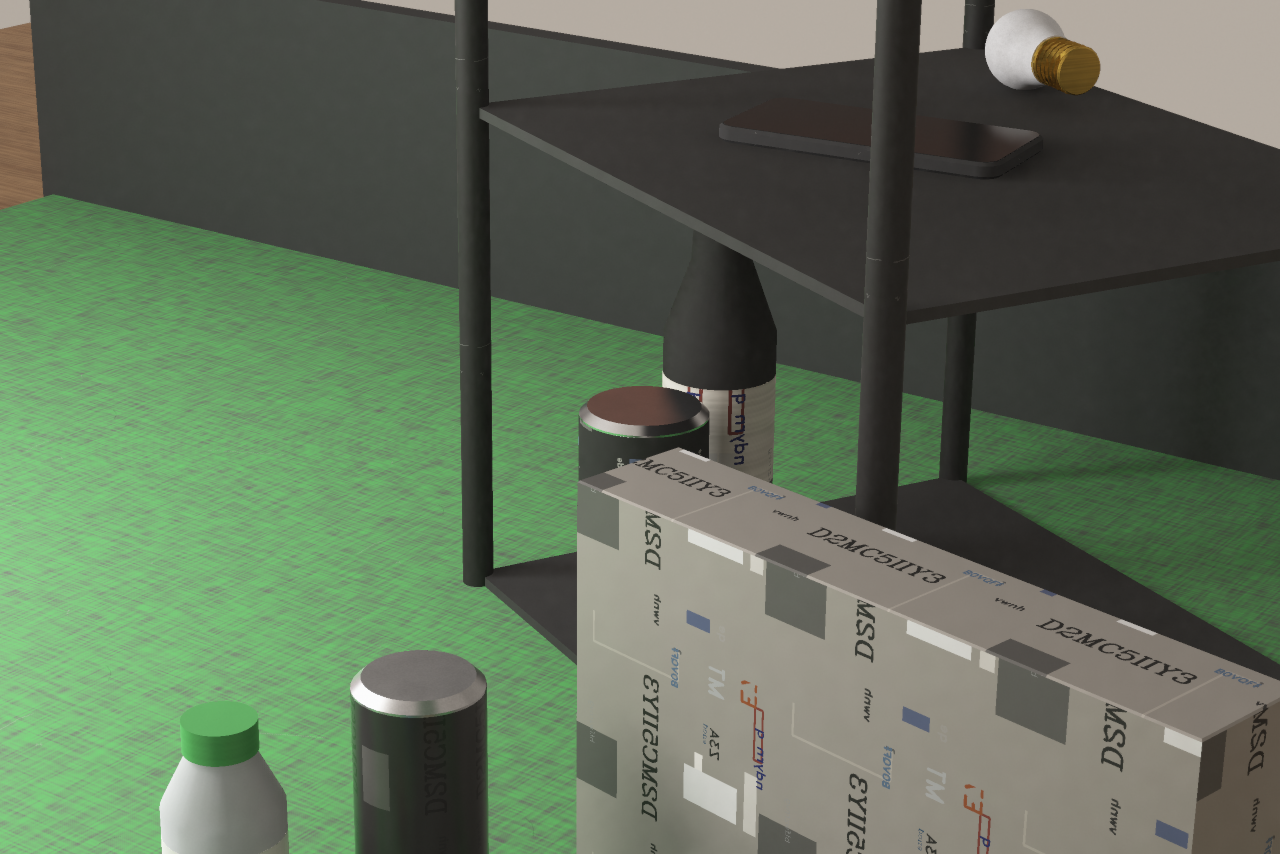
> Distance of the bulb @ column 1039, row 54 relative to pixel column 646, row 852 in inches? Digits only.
19.4
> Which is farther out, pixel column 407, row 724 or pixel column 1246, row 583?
pixel column 1246, row 583
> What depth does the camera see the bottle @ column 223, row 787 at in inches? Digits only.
39.6
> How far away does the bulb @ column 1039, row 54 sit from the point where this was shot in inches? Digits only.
52.8
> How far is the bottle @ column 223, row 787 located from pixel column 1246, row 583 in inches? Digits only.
25.8
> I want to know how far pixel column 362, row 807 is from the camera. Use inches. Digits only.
40.3
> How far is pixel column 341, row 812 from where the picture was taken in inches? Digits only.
46.9
